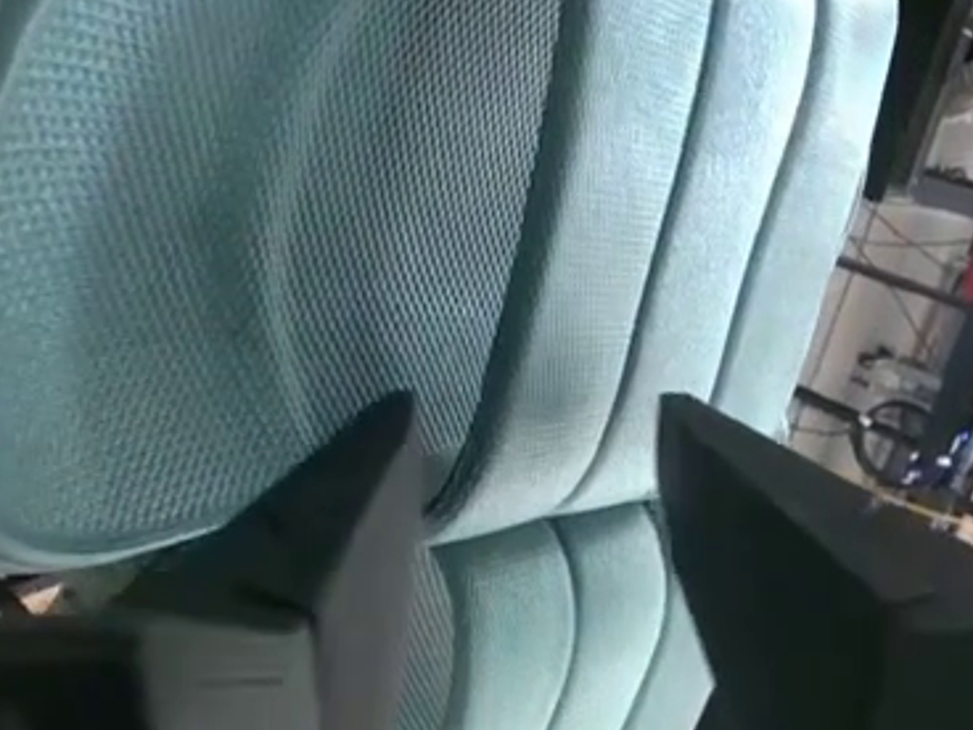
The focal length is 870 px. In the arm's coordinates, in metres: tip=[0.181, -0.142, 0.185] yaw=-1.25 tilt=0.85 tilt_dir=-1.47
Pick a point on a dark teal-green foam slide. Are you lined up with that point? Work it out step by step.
Dark teal-green foam slide: at (244, 178)
Spot straight below the gripper: (524, 406)
Error right in the image ≈ -0.019 m
Error up in the image ≈ 0.029 m
Image right, in the arm's axes = (cos(yaw), sin(yaw)) = (cos(-1.25), sin(-1.25)) = (0.315, -0.949)
Image up, in the arm's axes = (-sin(yaw), cos(yaw)) = (0.949, 0.315)
Move = error right × image right + error up × image up = -0.019 × (0.315, -0.949) + 0.029 × (0.949, 0.315) = (0.022, 0.027) m
Goal = tip + move = (0.181, -0.142) + (0.022, 0.027) = (0.203, -0.115) m
Distance to move = √(0.022² + 0.027²) = 0.035 m
Lined up (within 0.02 m)? 0.035 ≥ 0.02, so no
